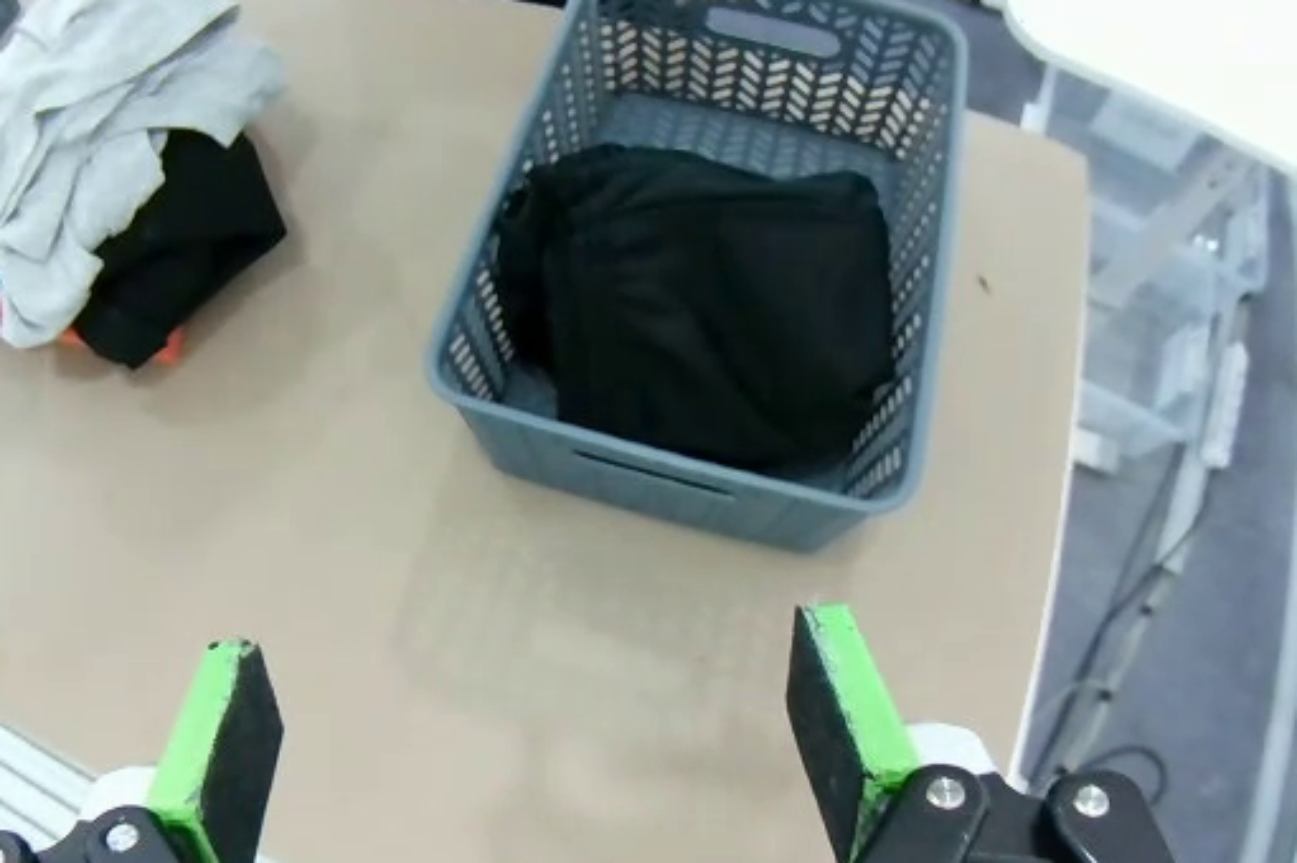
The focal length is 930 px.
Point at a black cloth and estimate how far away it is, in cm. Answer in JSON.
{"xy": [701, 300], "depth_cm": 42.8}
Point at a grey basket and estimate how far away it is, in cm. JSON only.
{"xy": [752, 69], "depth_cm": 55.6}
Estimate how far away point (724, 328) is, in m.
0.429
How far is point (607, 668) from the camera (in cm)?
47.4
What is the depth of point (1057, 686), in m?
1.278
